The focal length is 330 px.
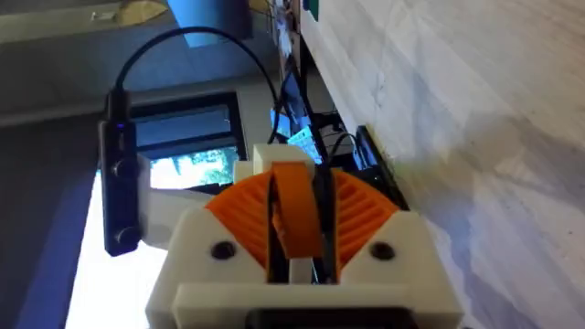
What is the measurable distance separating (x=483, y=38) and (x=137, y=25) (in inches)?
96.38

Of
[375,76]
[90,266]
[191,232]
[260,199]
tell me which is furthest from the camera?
[90,266]

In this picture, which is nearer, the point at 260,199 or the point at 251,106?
the point at 260,199

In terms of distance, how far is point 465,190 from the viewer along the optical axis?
0.286 m

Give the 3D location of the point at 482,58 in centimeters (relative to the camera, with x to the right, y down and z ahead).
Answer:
(13.4, -7.3, 24.0)

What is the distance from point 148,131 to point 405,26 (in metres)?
2.678

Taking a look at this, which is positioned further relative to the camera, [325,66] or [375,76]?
[325,66]

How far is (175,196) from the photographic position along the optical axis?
320mm

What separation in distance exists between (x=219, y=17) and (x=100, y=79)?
1.542 metres

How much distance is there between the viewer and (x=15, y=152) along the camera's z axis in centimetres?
247.3

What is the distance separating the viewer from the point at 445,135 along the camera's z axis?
30.2cm

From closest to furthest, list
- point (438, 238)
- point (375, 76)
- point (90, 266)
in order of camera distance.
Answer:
1. point (438, 238)
2. point (375, 76)
3. point (90, 266)

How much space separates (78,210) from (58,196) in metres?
0.205

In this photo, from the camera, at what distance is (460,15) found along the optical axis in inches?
10.07

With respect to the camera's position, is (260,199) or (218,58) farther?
(218,58)

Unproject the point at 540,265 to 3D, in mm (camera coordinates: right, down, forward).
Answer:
(160, 69, 219)

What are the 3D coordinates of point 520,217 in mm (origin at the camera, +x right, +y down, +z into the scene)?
(154, 39, 229)

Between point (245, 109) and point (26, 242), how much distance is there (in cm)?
166.7

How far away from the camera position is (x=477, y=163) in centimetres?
26.4

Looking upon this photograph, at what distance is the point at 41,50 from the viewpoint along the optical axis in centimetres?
223.3

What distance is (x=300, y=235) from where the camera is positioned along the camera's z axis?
150mm

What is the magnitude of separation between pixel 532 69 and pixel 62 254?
2.519m

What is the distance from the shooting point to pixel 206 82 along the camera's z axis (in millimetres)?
2648
